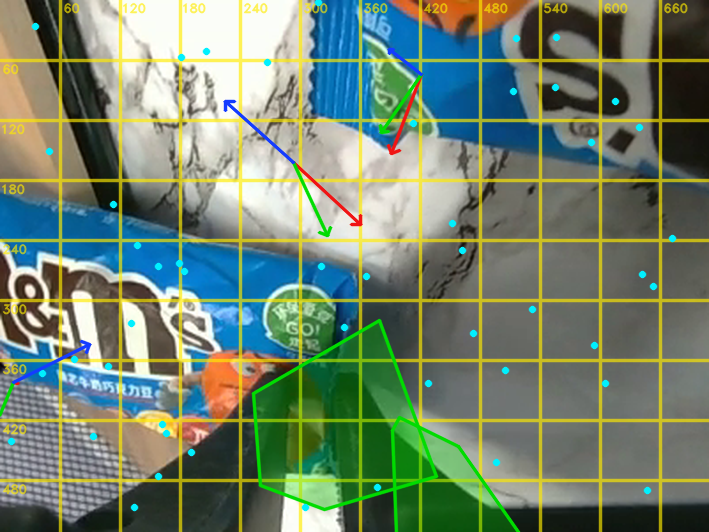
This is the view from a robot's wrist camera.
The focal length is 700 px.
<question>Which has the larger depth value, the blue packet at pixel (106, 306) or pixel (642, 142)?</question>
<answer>the blue packet at pixel (106, 306)</answer>
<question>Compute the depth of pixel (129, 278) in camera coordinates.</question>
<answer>14.5 cm</answer>
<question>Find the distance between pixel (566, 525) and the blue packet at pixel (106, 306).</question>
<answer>13.3 cm</answer>
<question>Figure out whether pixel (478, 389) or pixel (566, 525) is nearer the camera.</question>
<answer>pixel (566, 525)</answer>
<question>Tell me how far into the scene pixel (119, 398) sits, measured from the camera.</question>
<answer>16.3 cm</answer>
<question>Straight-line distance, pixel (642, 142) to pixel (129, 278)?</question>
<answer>11.2 cm</answer>
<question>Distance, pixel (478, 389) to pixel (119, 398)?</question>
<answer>8.7 cm</answer>
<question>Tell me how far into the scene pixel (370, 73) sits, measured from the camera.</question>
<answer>8.0 cm</answer>
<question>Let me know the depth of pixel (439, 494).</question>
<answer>8.2 cm</answer>
